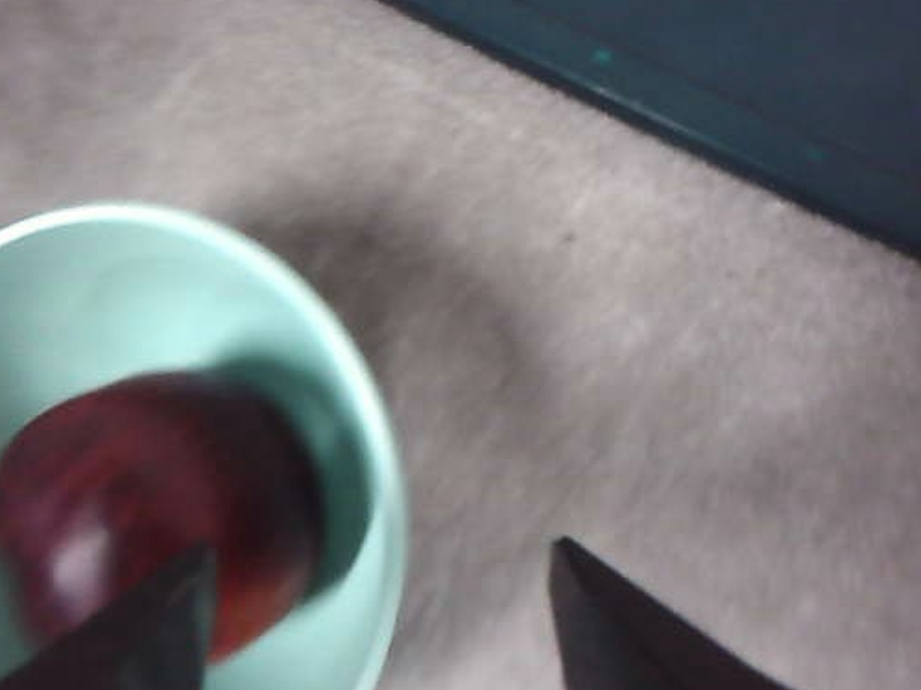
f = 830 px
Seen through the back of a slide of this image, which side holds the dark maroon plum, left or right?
right
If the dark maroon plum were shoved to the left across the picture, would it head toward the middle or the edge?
the edge
